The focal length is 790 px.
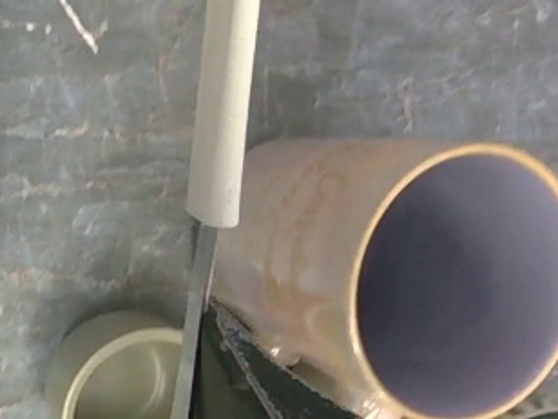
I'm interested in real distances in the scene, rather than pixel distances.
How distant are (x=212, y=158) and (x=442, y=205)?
17.1 cm

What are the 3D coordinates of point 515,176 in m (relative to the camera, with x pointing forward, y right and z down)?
(0.262, 0.069, -0.010)

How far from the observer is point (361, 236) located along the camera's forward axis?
0.765 feet

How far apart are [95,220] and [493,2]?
8.42 inches

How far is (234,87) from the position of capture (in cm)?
12.4

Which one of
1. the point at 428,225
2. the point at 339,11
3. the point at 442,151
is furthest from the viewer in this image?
the point at 339,11

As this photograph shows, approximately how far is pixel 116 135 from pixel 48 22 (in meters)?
0.05

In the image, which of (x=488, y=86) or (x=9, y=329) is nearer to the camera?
(x=9, y=329)

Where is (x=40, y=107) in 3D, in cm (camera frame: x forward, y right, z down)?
(29.7, -9.3, -4.0)

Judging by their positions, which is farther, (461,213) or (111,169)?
(111,169)

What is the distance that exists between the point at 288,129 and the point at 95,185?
0.09 metres

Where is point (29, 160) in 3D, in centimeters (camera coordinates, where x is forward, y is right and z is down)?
(29.7, -9.8, -2.0)

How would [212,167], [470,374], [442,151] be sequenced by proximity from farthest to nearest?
[470,374] > [442,151] > [212,167]

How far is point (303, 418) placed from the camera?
9.4cm

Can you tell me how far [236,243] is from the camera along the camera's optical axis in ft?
1.00

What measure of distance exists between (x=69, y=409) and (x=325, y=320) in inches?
3.67

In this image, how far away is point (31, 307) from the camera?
11.92 inches

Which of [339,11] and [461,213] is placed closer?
[461,213]

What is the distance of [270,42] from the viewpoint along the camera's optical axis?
34.2 centimetres

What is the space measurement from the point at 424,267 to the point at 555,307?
0.04 m

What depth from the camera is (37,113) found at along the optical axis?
0.972 feet

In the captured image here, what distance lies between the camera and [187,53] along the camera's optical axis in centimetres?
32.4

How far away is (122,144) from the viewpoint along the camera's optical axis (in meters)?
0.32
